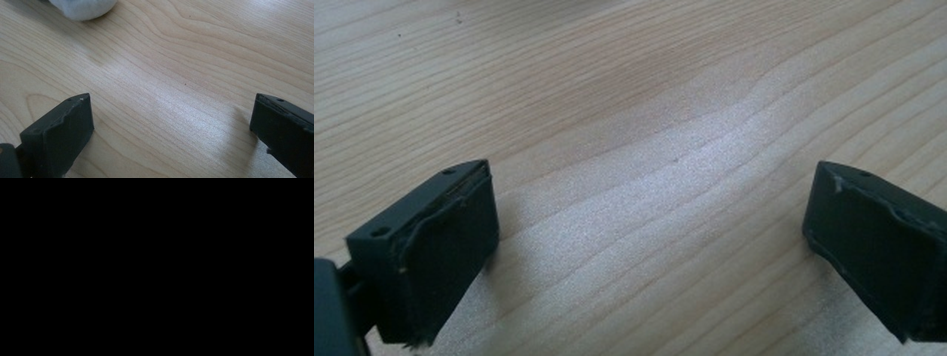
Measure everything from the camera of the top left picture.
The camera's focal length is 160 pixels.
Between the toy located at (x=83, y=7) and the spot at (x=214, y=44), the distance is 9.7 cm.
The spot at (x=173, y=130) is at a depth of 9.8 cm.
The camera depth at the toy located at (x=83, y=7) is 10.7 cm.
The spot at (x=57, y=87) has a depth from the camera of 10.9 cm.
From the lens, the spot at (x=245, y=107) is about 10.4 cm away.
As the crow flies, the spot at (x=290, y=61) to the spot at (x=238, y=12) is 5.7 cm.
Seen from the camera, the spot at (x=238, y=12) lies at a depth of 13.7 cm.
